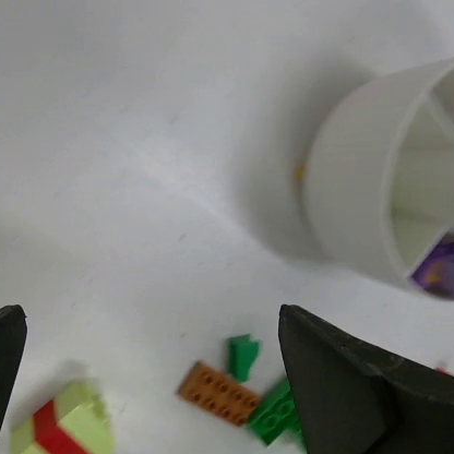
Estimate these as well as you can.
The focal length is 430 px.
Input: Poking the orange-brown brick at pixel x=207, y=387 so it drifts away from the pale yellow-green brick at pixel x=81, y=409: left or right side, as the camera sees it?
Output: left
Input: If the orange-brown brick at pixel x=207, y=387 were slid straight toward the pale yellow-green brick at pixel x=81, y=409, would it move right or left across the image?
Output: left
